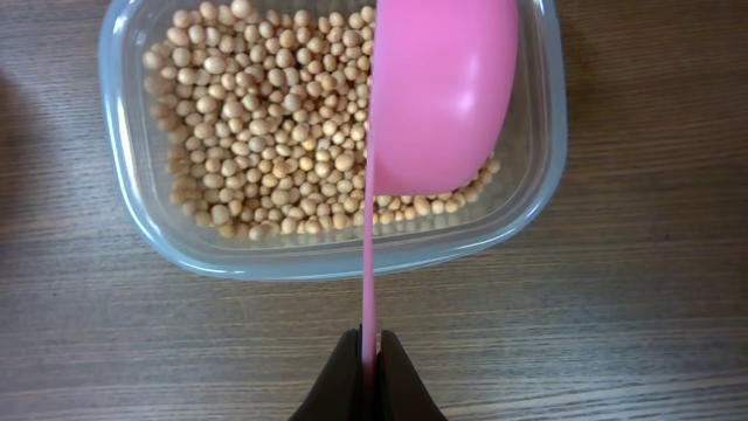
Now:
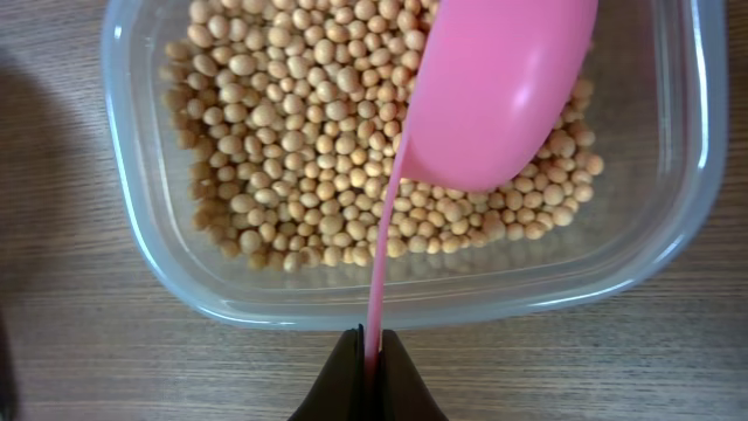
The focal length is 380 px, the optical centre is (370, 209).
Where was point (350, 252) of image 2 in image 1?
[303, 224]
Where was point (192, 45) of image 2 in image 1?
[172, 45]
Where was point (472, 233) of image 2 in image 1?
[405, 208]
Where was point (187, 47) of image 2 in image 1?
[169, 48]
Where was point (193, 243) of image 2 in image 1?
[172, 213]
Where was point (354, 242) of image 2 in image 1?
[307, 216]
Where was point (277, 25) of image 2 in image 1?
[246, 35]
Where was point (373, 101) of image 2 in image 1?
[322, 98]
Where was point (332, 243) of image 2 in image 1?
[289, 215]
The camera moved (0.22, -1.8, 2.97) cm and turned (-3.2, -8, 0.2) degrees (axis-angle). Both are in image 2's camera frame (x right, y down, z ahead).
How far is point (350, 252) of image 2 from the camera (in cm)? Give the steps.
Same point in image 1: (303, 224)
Lens distortion: small
Corrected for the turn = (303, 224) rotated by (3.2, 8, -0.2) degrees = (357, 203)
Parallax in y = 203 − 252 = -49 px
Pixels from centre = 203 − 209 = -6 px
Depth = (focal length × move down − pixels from centre × move ahead) ÷ parallax = (380 × (-1.8) − (-6) × 2.97) ÷ (-49) = (-684 − (-17.82)) ÷ (-49) = -666.18 ÷ (-49) = 13.6 cm
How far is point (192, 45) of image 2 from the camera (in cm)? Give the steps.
Same point in image 1: (172, 45)
Lens distortion: small
Corrected for the turn = (172, 45) rotated by (3.2, 8, -0.2) degrees = (231, 31)
Parallax in x = 231 − 192 = 39 px
Pixels from centre = 231 − 370 = -139 px
Depth = (focal length × move right − pixels from centre × move ahead) ÷ parallax = (380 × 0.22 − (-139) × 2.97) ÷ 39 = (83.6 − (-412.83)) ÷ 39 = 496.43 ÷ 39 = 12.7 cm
